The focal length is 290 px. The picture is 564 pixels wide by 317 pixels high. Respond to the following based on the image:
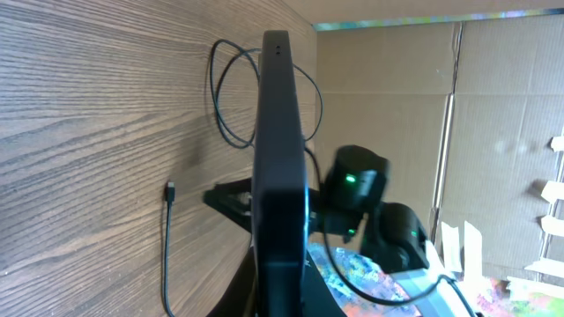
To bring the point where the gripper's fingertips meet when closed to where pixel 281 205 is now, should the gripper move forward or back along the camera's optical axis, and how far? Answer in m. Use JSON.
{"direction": "back", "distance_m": 0.037}

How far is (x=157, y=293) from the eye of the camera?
397 mm

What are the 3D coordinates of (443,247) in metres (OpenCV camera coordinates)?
(0.558, 0.308, 0.987)

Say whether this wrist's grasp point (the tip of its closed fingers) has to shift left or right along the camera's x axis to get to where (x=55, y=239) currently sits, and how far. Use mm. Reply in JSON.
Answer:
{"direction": "left", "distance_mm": 215}

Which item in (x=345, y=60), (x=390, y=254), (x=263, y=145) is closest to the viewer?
(x=263, y=145)

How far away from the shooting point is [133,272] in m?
0.356

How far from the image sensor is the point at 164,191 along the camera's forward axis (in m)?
0.394

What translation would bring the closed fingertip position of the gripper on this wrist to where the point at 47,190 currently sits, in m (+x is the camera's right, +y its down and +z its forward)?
(-0.214, -0.005, 0.164)

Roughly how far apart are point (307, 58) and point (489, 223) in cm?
79.6

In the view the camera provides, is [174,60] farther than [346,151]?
Yes

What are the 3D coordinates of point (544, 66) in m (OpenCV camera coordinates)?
(0.730, -0.259, 0.793)

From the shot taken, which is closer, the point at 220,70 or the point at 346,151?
the point at 346,151

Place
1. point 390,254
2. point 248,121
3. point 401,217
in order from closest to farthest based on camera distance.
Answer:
point 390,254, point 401,217, point 248,121

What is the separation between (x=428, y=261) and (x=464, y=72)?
0.745 meters

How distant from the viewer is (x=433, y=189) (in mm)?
964

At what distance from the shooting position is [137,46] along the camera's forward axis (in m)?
0.337

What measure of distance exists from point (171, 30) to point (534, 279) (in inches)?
48.05

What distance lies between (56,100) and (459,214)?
1.077 metres

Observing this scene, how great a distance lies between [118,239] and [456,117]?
95.9cm

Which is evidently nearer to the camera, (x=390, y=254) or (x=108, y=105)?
(x=108, y=105)

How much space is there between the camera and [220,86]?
499 millimetres

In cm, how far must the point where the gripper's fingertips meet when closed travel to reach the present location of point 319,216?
27.8

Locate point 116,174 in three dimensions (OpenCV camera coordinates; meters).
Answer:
(-0.189, 0.018, 0.324)

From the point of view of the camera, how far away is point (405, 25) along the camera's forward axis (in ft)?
2.971

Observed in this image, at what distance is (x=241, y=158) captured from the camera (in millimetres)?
584

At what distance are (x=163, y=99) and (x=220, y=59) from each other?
0.511 feet

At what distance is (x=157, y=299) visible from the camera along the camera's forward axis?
1.306ft
